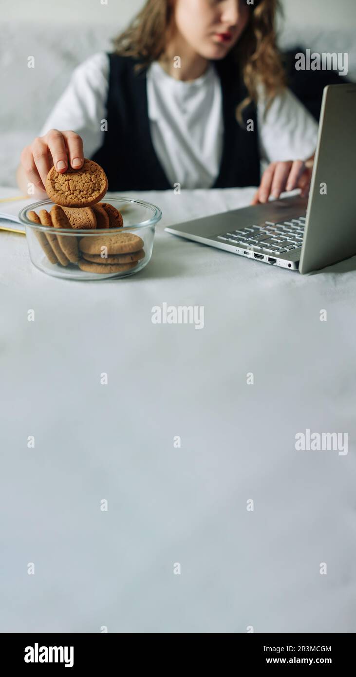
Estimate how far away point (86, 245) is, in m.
0.589
